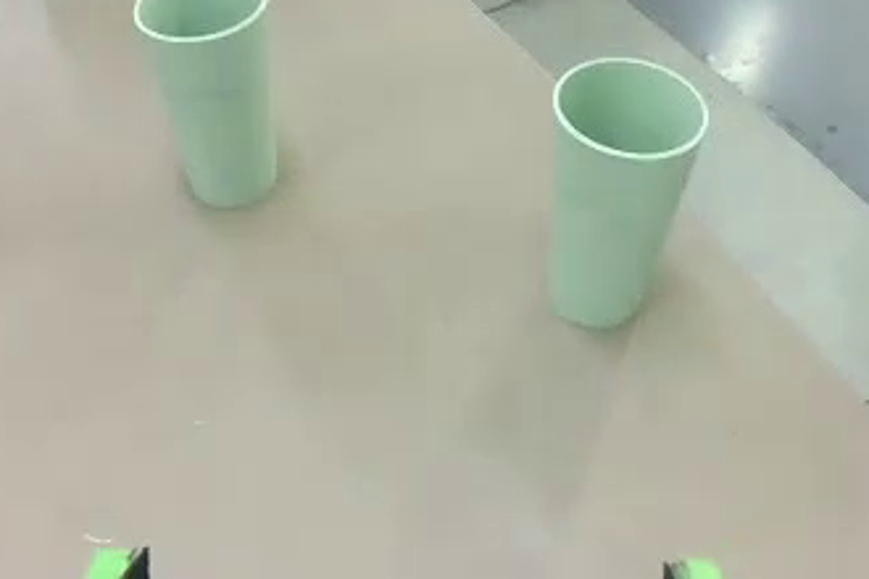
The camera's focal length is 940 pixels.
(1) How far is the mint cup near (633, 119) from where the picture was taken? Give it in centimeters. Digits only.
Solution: 54.6
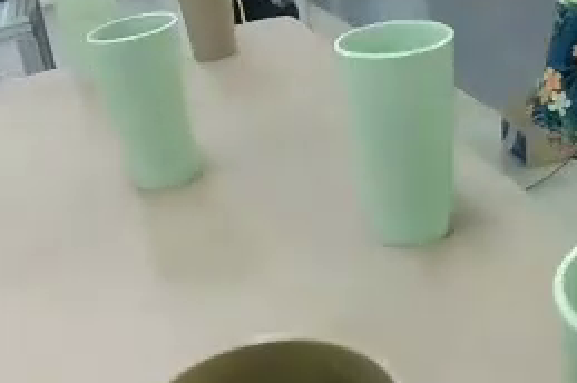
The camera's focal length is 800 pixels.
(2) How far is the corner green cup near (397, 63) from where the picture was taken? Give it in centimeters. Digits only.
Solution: 54.3
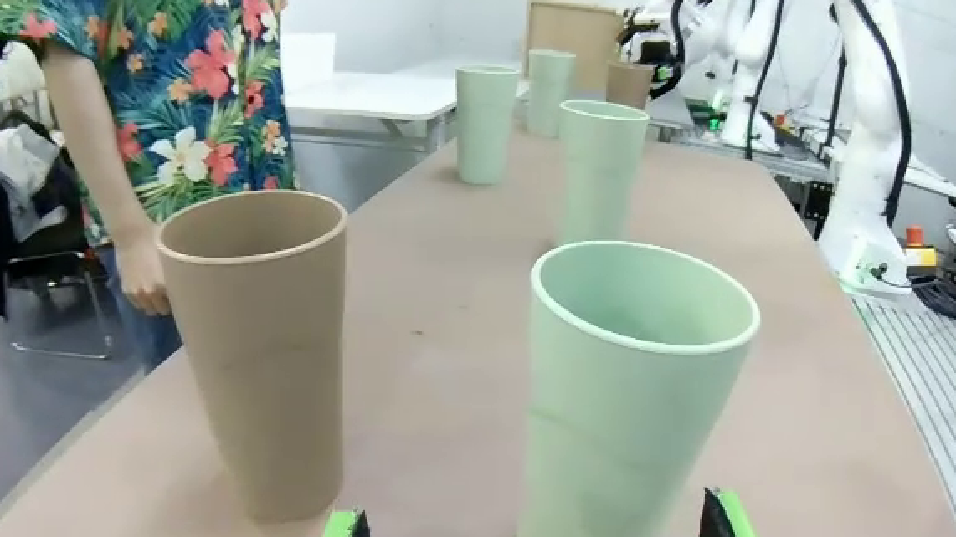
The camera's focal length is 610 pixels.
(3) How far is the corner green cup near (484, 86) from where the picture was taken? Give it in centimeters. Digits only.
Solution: 75.4
